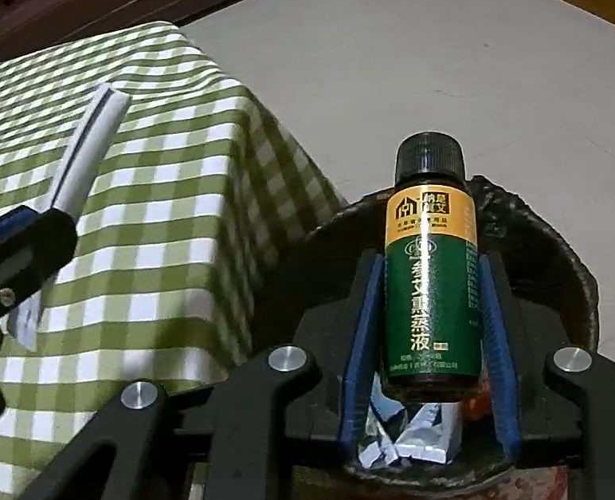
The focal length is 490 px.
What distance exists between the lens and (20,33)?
1.409 metres

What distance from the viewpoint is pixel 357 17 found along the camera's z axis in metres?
1.464

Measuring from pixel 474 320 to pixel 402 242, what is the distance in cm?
2.5

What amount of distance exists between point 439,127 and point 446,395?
1.043m

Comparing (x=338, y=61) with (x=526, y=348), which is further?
(x=338, y=61)

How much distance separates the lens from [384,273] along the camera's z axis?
0.114m

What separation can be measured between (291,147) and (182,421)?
28.0 centimetres

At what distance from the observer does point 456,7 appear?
4.489 ft

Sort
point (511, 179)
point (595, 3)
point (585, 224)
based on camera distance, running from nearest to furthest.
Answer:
1. point (585, 224)
2. point (511, 179)
3. point (595, 3)

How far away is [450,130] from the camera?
41.32 inches

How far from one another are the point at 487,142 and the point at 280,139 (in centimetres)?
80.0

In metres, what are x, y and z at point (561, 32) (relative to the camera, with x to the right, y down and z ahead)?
(0.713, -0.613, 1.170)

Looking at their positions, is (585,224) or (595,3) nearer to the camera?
(585,224)

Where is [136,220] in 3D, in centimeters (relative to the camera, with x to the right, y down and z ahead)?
(-8.6, -1.1, 23.7)

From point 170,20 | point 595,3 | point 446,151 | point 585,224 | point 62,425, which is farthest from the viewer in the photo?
point 170,20

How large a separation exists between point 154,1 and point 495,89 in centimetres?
126.3

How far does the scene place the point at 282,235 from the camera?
1.200 feet

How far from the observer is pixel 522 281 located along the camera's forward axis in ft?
1.116

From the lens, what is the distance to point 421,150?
12.4cm

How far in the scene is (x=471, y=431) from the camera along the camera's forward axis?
12.24 inches

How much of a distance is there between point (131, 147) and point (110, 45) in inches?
9.26

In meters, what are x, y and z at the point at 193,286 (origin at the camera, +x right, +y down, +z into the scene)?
(-0.049, 0.017, 0.208)

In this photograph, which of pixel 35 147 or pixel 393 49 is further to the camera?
pixel 393 49
